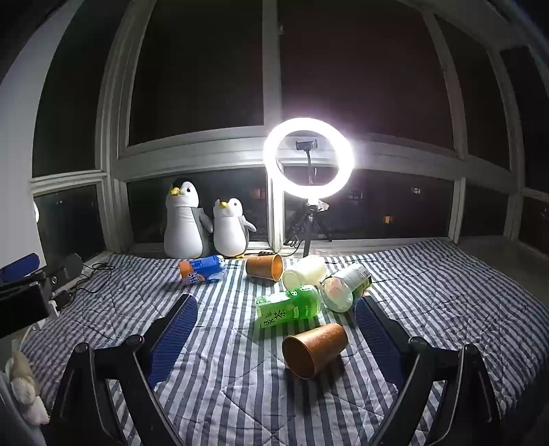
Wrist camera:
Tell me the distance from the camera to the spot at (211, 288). 53.4 centimetres.
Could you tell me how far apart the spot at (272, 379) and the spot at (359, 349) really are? 15.8 centimetres.
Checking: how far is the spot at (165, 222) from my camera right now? 73.1 centimetres.
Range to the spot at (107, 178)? 68.9 centimetres.
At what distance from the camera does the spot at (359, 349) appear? 31.5 centimetres.
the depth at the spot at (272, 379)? 27.0 centimetres.
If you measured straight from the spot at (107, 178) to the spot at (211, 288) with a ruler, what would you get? 71.0 centimetres.
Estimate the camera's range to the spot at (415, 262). 59.3 centimetres.
